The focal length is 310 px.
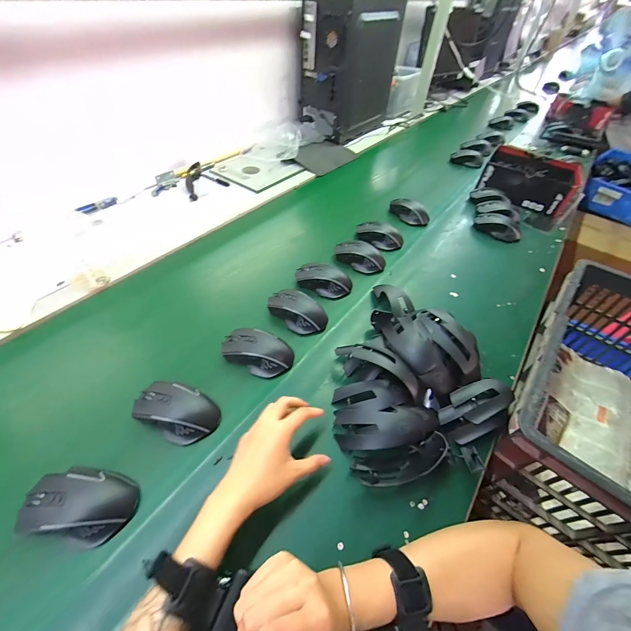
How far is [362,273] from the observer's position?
682mm

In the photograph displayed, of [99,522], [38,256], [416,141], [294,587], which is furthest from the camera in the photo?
[416,141]

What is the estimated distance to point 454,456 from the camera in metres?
0.406

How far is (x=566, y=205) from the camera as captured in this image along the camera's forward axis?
90.1cm

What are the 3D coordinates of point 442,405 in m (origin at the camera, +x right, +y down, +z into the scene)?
(0.187, 0.132, 0.453)

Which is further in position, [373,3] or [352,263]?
[373,3]

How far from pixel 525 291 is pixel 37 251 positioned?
1.087 m

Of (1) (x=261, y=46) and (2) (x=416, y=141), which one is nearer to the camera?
(1) (x=261, y=46)

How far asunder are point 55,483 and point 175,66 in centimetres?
97.8

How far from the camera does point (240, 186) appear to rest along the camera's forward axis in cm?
88.3

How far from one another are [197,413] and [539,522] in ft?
1.863

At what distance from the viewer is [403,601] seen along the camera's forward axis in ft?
0.908

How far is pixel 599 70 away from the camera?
59.67 inches

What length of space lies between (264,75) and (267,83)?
24mm

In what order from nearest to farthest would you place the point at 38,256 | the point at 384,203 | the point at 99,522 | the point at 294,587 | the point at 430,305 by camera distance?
the point at 294,587 → the point at 99,522 → the point at 430,305 → the point at 38,256 → the point at 384,203

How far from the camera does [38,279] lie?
0.653 m

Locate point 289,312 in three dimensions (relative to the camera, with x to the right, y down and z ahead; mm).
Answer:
(-47, -6, 552)

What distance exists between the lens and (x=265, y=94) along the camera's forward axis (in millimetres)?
1021

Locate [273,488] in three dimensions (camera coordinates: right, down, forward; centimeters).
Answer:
(-4.4, 18.4, 32.6)

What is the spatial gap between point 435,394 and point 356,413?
0.424ft

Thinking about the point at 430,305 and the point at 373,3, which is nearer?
the point at 430,305

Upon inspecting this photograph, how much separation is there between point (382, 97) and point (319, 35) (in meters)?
0.309

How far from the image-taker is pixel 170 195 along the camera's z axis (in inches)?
33.18
